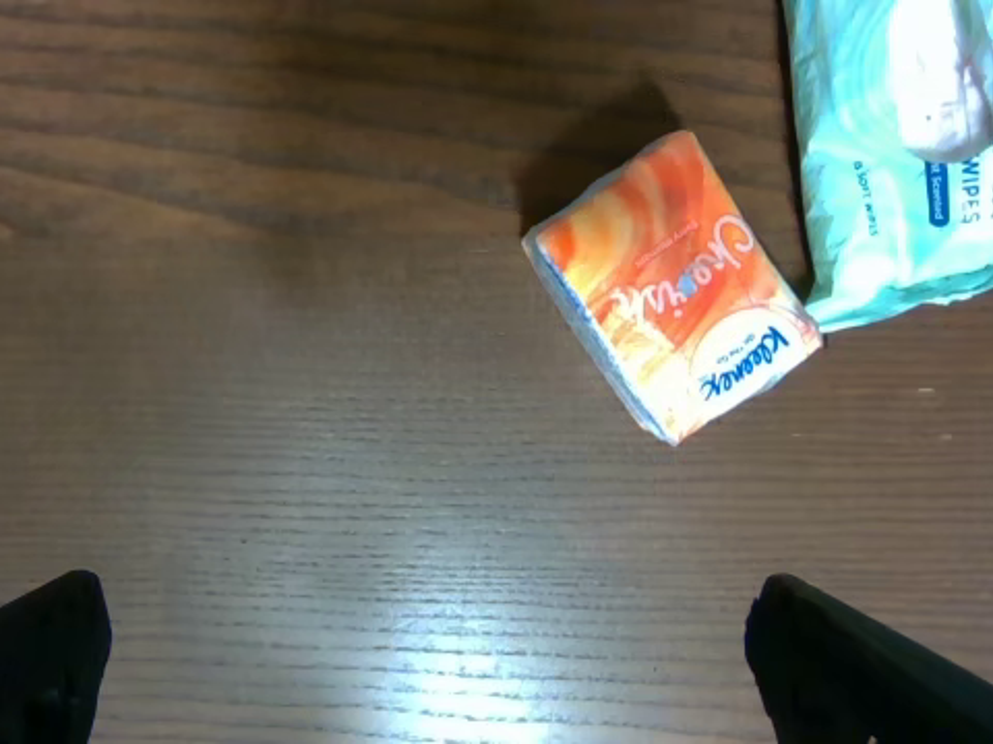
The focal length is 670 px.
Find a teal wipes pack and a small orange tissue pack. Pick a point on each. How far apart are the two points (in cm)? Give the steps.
Teal wipes pack: at (929, 230), depth ≈ 18.0 cm
Small orange tissue pack: at (696, 329), depth ≈ 18.2 cm
Offset in the image plane ≈ 6.9 cm
Depth offset = 18.2 - 18.0 = 0.2 cm
Total distance = √(offset in the image plane² + depth offset²) = √(6.9² + 0.2²) = 6.9 cm
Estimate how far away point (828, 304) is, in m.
0.197
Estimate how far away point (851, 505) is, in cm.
22.3
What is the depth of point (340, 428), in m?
0.215
